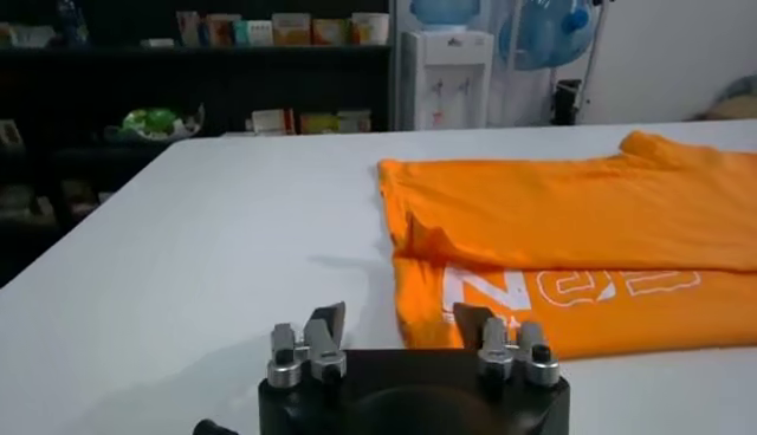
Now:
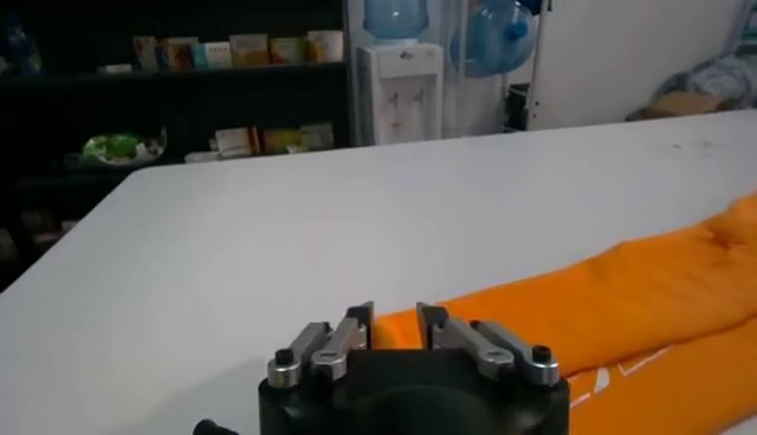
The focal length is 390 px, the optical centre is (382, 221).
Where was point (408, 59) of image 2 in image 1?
[456, 46]
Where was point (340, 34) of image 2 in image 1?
[385, 17]
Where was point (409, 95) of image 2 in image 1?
[454, 84]
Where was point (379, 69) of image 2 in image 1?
[424, 55]
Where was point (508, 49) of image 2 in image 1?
[563, 40]
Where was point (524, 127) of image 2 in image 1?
[573, 124]
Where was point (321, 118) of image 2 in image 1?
[359, 105]
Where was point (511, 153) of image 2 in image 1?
[586, 147]
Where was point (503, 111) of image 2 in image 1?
[549, 108]
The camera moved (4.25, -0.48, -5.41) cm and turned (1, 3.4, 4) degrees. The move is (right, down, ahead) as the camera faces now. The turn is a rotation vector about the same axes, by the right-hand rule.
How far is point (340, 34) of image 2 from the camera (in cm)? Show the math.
In image 1: (385, 17)
Lens distortion: small
With the camera's turn undone = (385, 17) rotated by (-1, -3.4, -4) degrees = (348, 26)
Parallax in x = 348 - 340 = 8 px, too small to triangulate
Estimated depth: about 149.9 cm
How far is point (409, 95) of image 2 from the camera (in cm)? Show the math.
In image 1: (454, 84)
Lens distortion: small
With the camera's turn undone = (454, 84) rotated by (-1, -3.4, -4) degrees = (421, 89)
Parallax in x = 421 - 409 = 12 px
Pixels from centre = 421 - 382 = 39 px
Depth = (focal length * move right - pixels from centre * move ahead) / parallax = (390 * 4.25 - 39 * (-5.41)) / 12 = (1657.5 - (-210.99)) / 12 = 1868.49 / 12 = 155.7 cm
